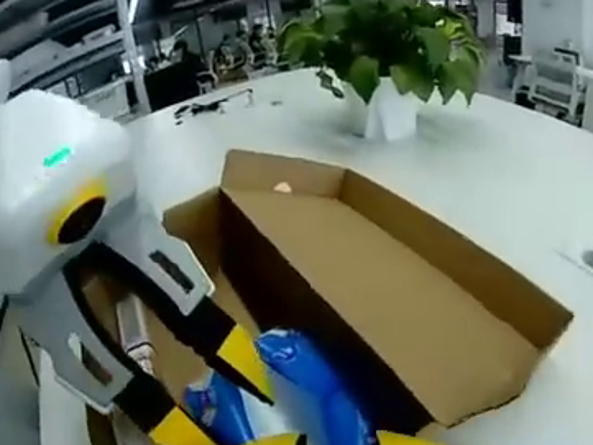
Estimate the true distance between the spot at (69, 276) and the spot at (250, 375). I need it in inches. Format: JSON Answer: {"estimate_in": 4.1}
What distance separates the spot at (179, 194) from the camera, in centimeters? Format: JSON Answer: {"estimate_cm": 58.0}
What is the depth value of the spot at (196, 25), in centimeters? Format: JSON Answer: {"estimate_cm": 570.4}
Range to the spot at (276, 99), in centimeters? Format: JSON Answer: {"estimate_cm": 112.3}
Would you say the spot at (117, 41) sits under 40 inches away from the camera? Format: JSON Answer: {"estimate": false}
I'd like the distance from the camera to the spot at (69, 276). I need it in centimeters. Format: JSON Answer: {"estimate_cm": 13.3}
